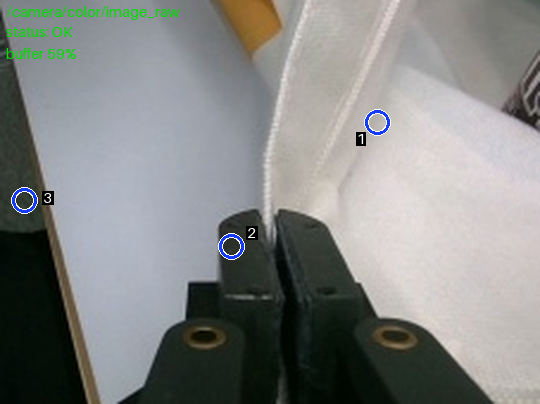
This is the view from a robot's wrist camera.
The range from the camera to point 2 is 10 centimeters.
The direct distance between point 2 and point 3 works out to 97 centimeters.
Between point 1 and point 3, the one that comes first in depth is point 1.
